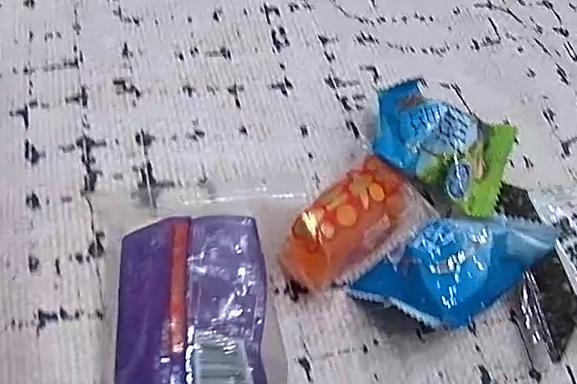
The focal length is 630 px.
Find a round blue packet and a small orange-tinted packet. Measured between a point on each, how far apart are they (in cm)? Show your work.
Round blue packet: at (455, 267), depth: about 17.6 cm
Small orange-tinted packet: at (372, 207), depth: about 19.2 cm
Offset in the image plane: about 2.9 cm
Depth offset = 19.2 - 17.6 = 1.6 cm
Distance = sqrt(offset in the image plane^2 + depth offset^2) = sqrt(2.9^2 + 1.6^2) = 3.3 cm
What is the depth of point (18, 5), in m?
0.247
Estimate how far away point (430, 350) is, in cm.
19.2
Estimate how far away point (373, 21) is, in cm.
26.8
